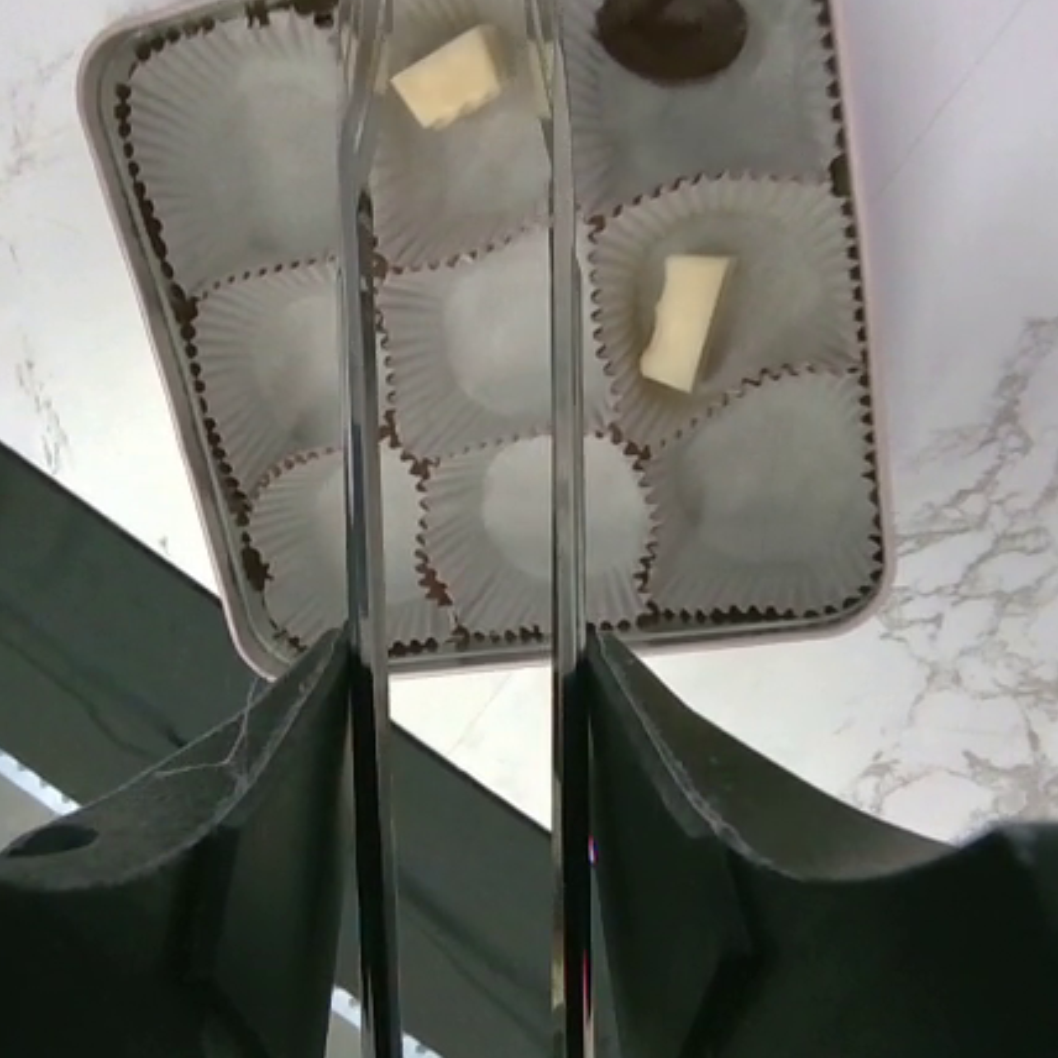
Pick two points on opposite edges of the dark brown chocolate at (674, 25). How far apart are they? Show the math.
Physical size: about 3.7 cm
Opposite edges: (596, 25), (747, 25)
Apparent size = 747 - 596 = 151 px
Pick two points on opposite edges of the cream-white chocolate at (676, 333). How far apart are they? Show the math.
Physical size: about 3.4 cm
Opposite edges: (661, 382), (702, 255)
Apparent size = sqrt((702 - 661)^2 + (382 - 255)^2) = 133 px
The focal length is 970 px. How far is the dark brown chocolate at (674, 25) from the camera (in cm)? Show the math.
Depth = focal length * physical size / apparent size = 970 * 3.7 / 151 = 23.8 cm
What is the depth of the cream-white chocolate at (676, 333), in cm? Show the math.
Depth = focal length * physical size / apparent size = 970 * 3.4 / 133 = 24.8 cm
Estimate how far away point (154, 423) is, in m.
0.329
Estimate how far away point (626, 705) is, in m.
0.109
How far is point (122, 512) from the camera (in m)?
0.343
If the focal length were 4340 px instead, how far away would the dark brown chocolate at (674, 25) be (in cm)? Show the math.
Depth = focal length * physical size / apparent size = 4340 * 3.7 / 151 = 106.3 cm
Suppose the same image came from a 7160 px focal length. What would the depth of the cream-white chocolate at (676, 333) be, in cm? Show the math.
Depth = focal length * physical size / apparent size = 7160 * 3.4 / 133 = 183.0 cm
